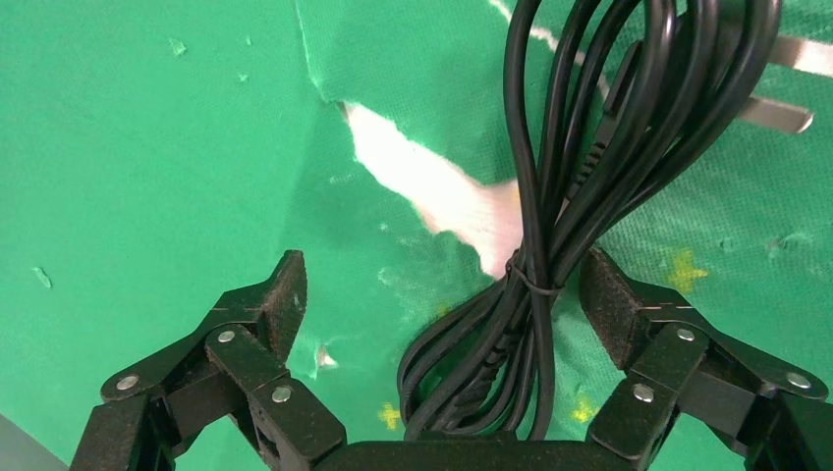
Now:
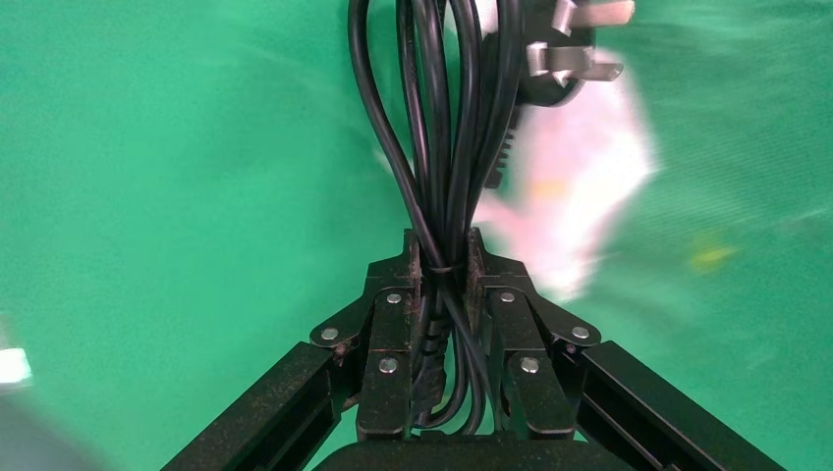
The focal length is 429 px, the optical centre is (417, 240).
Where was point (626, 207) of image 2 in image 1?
hidden
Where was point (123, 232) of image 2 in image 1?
[32, 229]
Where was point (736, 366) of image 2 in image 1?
hidden
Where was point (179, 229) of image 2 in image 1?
[93, 228]
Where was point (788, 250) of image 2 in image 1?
[759, 269]
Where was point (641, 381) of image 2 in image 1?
on the gripper
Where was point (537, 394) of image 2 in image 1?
on the gripper
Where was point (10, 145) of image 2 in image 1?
out of view
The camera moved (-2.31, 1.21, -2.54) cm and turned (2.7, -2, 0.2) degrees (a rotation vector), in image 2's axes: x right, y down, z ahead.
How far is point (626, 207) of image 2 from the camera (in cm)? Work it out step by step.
Match in image 1: hidden, so can't triangulate
Estimated depth ≈ 17.8 cm
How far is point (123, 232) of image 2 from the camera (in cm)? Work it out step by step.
Match in image 1: (32, 229)
Lens distortion: small
Corrected for the turn = (32, 229) rotated by (-2.7, 2, -0.2) degrees = (58, 251)
Shift in x = 58 − 123 = -65 px
Pixels from centre = 58 − 417 = -359 px
Depth = (focal length × move right − pixels from centre × move ahead) ÷ shift = (429 × (-2.31) − (-359) × (-2.54)) ÷ (-65) = (-990.99 − 911.86) ÷ (-65) = -1902.85 ÷ (-65) = 29.3 cm
